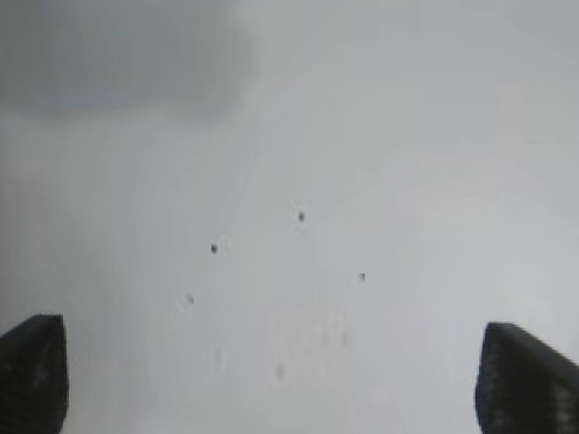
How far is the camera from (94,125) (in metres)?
0.305

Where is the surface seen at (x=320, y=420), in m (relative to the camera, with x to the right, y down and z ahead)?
(0.017, 0.110, 0.333)

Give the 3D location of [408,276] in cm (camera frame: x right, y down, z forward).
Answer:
(6.1, 3.1, 31.8)

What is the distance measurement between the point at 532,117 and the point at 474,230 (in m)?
0.062

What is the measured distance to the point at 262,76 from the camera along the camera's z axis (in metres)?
0.300

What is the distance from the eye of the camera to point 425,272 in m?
0.318

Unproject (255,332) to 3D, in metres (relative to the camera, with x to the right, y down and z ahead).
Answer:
(-0.018, 0.061, 0.325)

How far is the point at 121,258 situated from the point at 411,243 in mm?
151

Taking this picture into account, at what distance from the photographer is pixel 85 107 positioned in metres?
0.304

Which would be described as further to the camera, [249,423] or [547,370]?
[249,423]

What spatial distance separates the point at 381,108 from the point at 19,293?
21.1 centimetres

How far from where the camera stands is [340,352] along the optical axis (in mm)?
326

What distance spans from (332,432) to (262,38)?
210mm

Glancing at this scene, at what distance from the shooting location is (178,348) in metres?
0.327

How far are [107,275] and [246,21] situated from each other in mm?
148

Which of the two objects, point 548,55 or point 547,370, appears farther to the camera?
point 548,55

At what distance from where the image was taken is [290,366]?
0.328m

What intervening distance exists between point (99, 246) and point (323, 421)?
152 mm

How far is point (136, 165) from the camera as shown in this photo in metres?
0.309

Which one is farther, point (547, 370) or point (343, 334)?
point (343, 334)

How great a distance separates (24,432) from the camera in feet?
0.336
